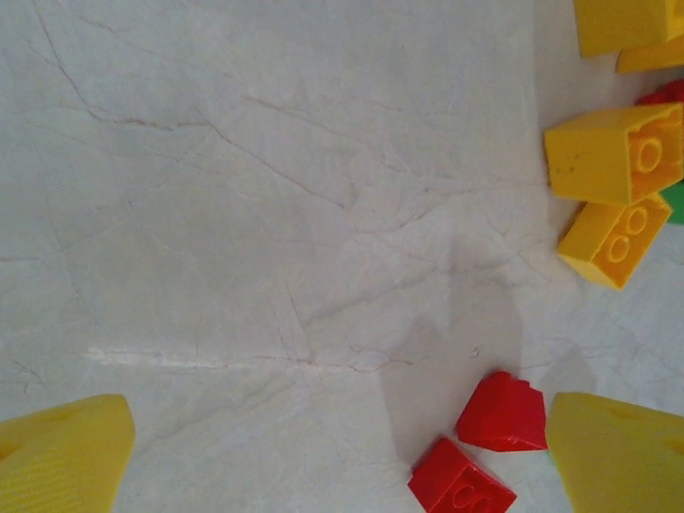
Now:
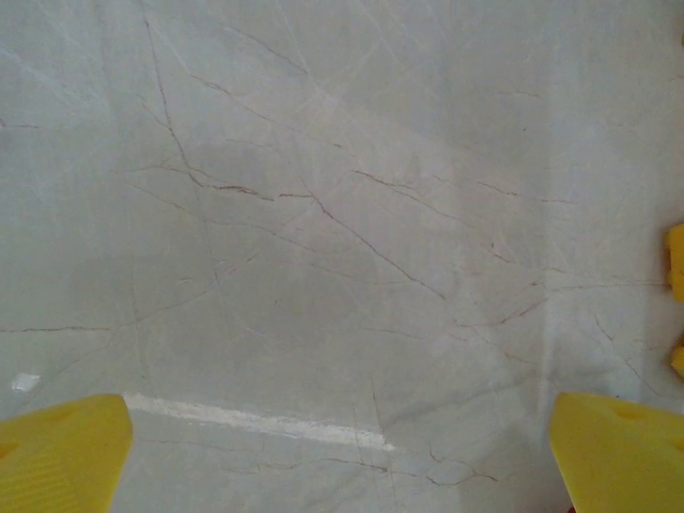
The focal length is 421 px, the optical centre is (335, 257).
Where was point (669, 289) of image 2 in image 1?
[550, 186]
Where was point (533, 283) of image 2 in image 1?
[426, 190]
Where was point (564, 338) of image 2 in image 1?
[460, 237]
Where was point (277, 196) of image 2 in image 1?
[175, 126]
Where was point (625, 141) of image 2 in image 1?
[499, 53]
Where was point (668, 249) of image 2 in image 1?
[547, 151]
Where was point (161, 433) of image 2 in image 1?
[103, 346]
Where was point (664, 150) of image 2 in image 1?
[536, 59]
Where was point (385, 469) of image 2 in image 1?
[310, 362]
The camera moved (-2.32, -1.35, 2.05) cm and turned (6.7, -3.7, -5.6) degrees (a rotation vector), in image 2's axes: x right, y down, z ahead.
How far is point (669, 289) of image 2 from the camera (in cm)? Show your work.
Same point in image 1: (550, 186)
Lens distortion: small
With the camera's turn undone = (550, 186) rotated by (-6.7, 3.7, 5.6) degrees = (587, 257)
Shift in x = 587 - 669 = -82 px
Pixels from centre = 587 - 335 = 252 px
Depth = (focal length × move right - pixels from centre × move ahead) / shift = (421 × (-2.32) - 252 × 2.05) / (-82) = (-976.72 - 516.6) / (-82) = -1493.32 / (-82) = 18.2 cm
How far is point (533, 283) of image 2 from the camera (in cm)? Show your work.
Same point in image 1: (426, 190)
Lens distortion: small
With the camera's turn undone = (426, 190) rotated by (-6.7, 3.7, 5.6) degrees = (458, 250)
Shift in x = 458 - 533 = -75 px
Pixels from centre = 458 - 335 = 123 px
Depth = (focal length × move right - pixels from centre × move ahead) / shift = (421 × (-2.32) - 123 × 2.05) / (-75) = (-976.72 - 252.15) / (-75) = -1228.87 / (-75) = 16.4 cm
